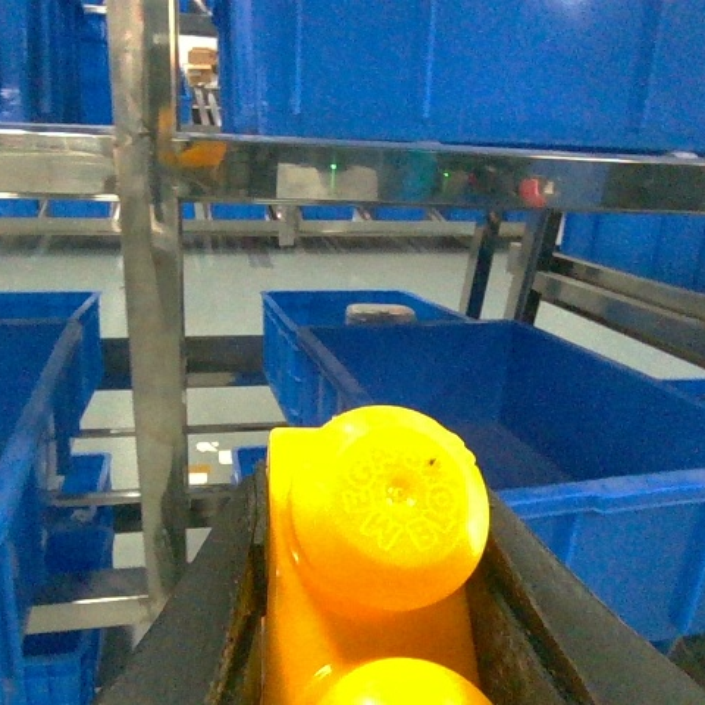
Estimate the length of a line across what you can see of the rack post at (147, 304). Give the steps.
Physical size ≈ 4.0 cm
Opposite edges: (126, 305), (182, 303)
Size in the image = sqrt((182 - 126)^2 + (305 - 303)^2) = 56 px
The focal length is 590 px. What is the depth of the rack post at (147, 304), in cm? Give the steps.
Distance from the camera = focal length * physical size / size in the image = 590 * 4.0 / 56 = 42.1 cm
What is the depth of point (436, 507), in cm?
7.0
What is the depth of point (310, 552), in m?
0.073
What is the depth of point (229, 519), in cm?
7.3
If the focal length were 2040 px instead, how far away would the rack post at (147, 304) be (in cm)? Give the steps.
Distance from the camera = focal length * physical size / size in the image = 2040 * 4.0 / 56 = 145.7 cm
